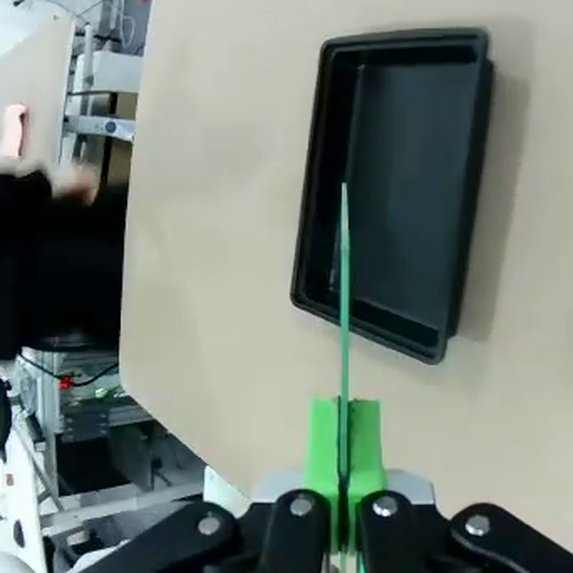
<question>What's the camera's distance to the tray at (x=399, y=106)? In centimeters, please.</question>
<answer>38.3</answer>
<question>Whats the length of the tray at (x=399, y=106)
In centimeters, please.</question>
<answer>18.9</answer>
